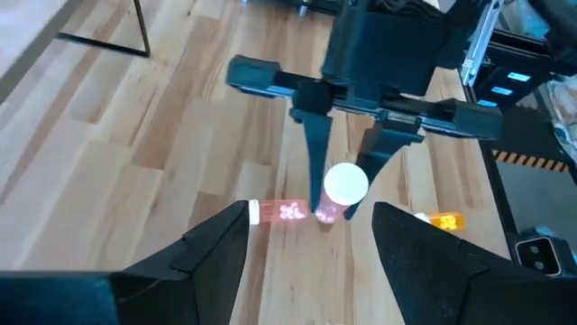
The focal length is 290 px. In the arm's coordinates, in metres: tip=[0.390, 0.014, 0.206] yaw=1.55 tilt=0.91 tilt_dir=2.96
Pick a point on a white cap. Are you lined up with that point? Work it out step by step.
White cap: pixel (345, 183)
Spot straight below the gripper: (259, 296)
Gap right in the image ≈ 0.035 m
Gap up in the image ≈ 0.045 m
Image right, in the arm's axes = (cos(yaw), sin(yaw)) = (cos(1.55), sin(1.55)) = (0.021, 1.000)
Image up, in the arm's axes = (-sin(yaw), cos(yaw)) = (-1.000, 0.021)
Move = gap right * image right + gap up * image up = 0.035 * (0.021, 1.000) + 0.045 * (-1.000, 0.021) = (-0.044, 0.036) m
Goal = tip + move = (0.390, 0.014) + (-0.044, 0.036) = (0.346, 0.050) m
Distance to move = sqrt((-0.044)^2 + 0.036^2) = 0.057 m
Lined up (within 0.02 m)? 0.057 >= 0.02, so no
